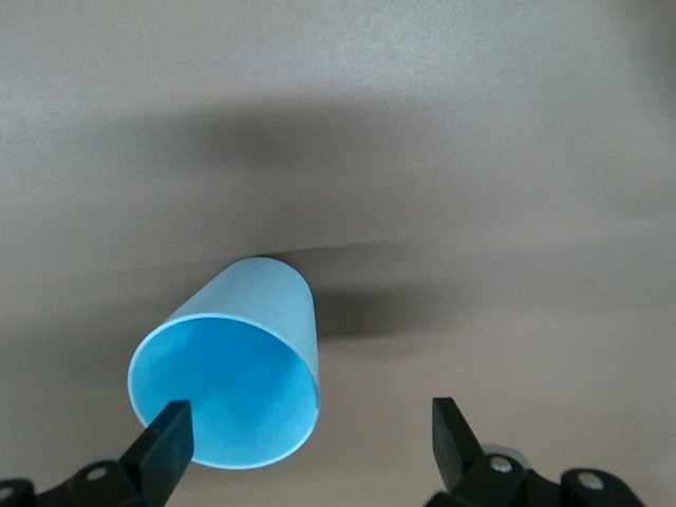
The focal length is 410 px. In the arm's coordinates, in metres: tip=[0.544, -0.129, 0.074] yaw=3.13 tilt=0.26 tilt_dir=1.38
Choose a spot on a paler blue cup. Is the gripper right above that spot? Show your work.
Paler blue cup: pixel (243, 391)
Going straight down, the gripper lands at: (313, 403)
Error right in the picture ≈ -0.039 m
Error up in the picture ≈ -0.020 m (measured in the arm's xy plane; from this camera angle, the point appears above the landing spot)
Picture right, in the arm's axes = (cos(yaw), sin(yaw)) = (cos(3.13), sin(3.13)) = (-1.000, 0.012)
Picture up, in the arm's axes = (-sin(yaw), cos(yaw)) = (-0.012, -1.000)
Move = error right * picture right + error up * picture up = -0.039 * (-1.000, 0.012) + (-0.020) * (-0.012, -1.000) = (0.039, 0.020) m
New position = tip + move = (0.544, -0.129) + (0.039, 0.020) = (0.583, -0.109) m
Distance to move = sqrt(0.039^2 + 0.020^2) = 0.044 m
Lined up (within 0.02 m)? 0.044 >= 0.02, so no
